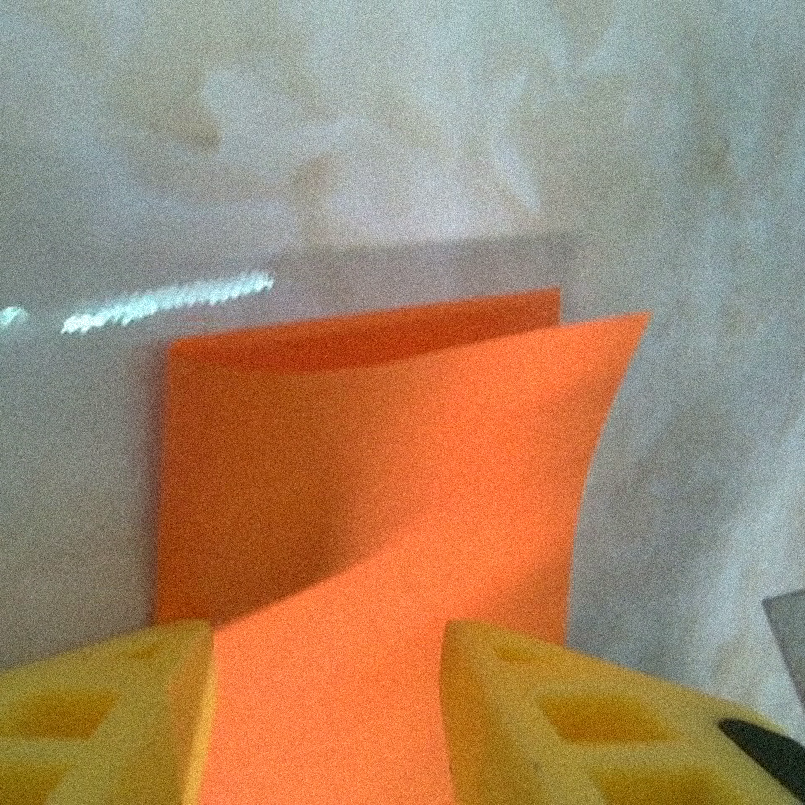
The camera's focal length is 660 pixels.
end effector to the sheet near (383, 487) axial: 2.4 cm
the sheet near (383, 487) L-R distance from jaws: right: 0.9 cm
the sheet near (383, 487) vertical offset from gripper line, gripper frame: up: 1.2 cm
